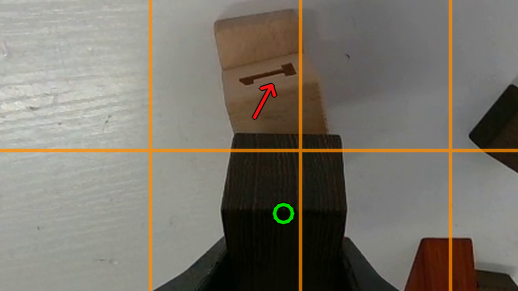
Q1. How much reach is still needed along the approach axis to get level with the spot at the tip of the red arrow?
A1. Around 3.5 cm to go.

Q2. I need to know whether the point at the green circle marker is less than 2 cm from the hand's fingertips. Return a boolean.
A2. false

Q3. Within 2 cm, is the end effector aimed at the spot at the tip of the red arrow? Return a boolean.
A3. false

